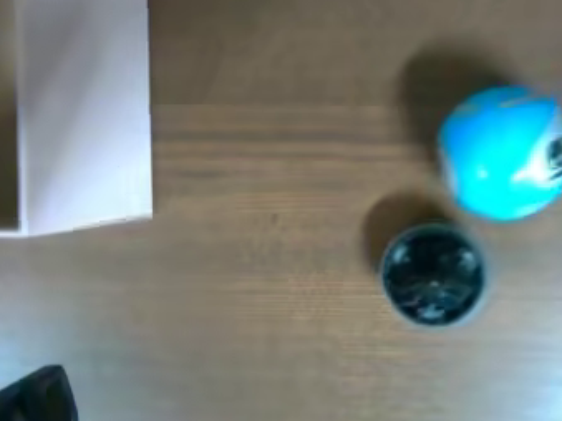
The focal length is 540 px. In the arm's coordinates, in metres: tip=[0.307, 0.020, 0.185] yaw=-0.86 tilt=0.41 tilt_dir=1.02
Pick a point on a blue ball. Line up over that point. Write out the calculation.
Blue ball: at (508, 151)
Where the gripper would land: (381, 256)
Error right in the image: about 0.054 m
Error up in the image: about 0.050 m
Image right, in the arm's axes = (cos(yaw), sin(yaw)) = (cos(-0.86), sin(-0.86)) = (0.652, -0.758)
Image up, in the arm's axes = (-sin(yaw), cos(yaw)) = (0.758, 0.652)
Move = error right * image right + error up * image up = 0.054 * (0.652, -0.758) + 0.050 * (0.758, 0.652) = (0.073, -0.008) m
Target = tip + move = (0.307, 0.020) + (0.073, -0.008) = (0.380, 0.012) m
Distance to move = sqrt(0.073^2 + (-0.008)^2) = 0.073 m
Lined up before the move (within 0.02 m)? 0.073 >= 0.02, so no
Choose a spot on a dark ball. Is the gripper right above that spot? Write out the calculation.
Dark ball: at (433, 274)
Where the gripper would land: (381, 256)
Error right in the image: about 0.025 m
Error up in the image: about -0.007 m
Image right, in the arm's axes = (cos(yaw), sin(yaw)) = (cos(-0.86), sin(-0.86)) = (0.652, -0.758)
Image up, in the arm's axes = (-sin(yaw), cos(yaw)) = (0.758, 0.652)
Move = error right * image right + error up * image up = 0.025 * (0.652, -0.758) + (-0.007) * (0.758, 0.652) = (0.011, -0.024) m
Target = tip + move = (0.307, 0.020) + (0.011, -0.024) = (0.318, -0.004) m
Distance to move = sqrt(0.011^2 + (-0.024)^2) = 0.026 m
Lined up (within 0.02 m)? 0.026 >= 0.02, so no
